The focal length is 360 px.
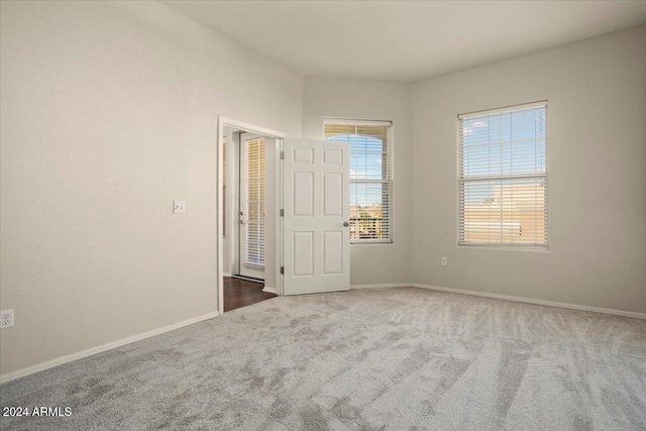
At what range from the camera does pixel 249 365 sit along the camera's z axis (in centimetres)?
245

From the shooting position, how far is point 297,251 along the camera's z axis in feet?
15.1

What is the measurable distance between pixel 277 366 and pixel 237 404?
0.50m

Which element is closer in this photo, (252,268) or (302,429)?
(302,429)

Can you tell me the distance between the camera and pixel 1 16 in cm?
223

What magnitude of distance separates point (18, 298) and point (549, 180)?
505 centimetres

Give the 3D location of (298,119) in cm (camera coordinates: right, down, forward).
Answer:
(-34, -132, 489)

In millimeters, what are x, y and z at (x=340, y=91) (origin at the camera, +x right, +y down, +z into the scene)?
(249, -1752, 5031)

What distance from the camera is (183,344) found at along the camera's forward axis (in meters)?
2.87

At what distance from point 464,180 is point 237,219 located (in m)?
3.62

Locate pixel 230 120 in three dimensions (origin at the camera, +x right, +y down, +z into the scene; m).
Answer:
(-1.00, -1.03, 3.86)

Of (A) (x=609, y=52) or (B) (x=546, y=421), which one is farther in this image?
(A) (x=609, y=52)

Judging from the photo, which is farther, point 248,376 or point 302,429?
point 248,376

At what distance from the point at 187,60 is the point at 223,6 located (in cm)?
60

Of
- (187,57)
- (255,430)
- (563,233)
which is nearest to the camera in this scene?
(255,430)

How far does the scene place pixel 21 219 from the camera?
2.33 m

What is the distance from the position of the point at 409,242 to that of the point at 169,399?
12.8ft

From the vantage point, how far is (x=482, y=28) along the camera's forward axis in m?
3.65

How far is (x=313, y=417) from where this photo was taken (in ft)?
5.98

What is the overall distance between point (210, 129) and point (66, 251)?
1739 mm

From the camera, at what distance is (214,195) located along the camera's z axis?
3.74 metres

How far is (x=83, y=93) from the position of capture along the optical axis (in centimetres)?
265

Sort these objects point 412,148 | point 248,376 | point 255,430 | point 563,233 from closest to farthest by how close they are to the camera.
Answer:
point 255,430 < point 248,376 < point 563,233 < point 412,148
